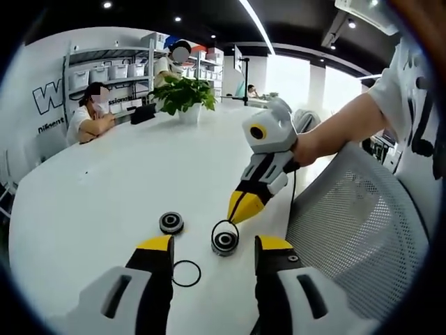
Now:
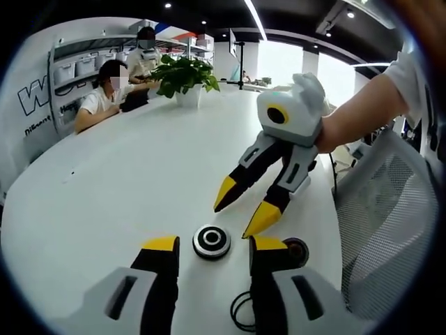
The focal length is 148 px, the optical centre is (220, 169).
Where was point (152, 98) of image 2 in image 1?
[159, 111]
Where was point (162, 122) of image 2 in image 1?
[162, 137]
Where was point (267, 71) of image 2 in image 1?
[275, 86]
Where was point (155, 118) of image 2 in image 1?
[158, 133]
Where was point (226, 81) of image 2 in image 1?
[232, 96]
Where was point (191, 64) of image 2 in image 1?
[191, 85]
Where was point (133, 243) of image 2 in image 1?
[124, 220]
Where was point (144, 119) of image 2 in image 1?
[148, 133]
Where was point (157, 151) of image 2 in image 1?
[153, 162]
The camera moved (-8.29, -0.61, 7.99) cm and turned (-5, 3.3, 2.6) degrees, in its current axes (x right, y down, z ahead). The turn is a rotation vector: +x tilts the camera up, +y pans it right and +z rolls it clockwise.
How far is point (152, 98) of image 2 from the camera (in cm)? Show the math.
Match in image 1: (159, 111)
Lens distortion: too large to triangulate
Depth by eye ≈ 110.3 cm
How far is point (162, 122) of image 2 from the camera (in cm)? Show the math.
Match in image 1: (162, 137)
Lens distortion: too large to triangulate
Depth by eye ≈ 52.1 cm
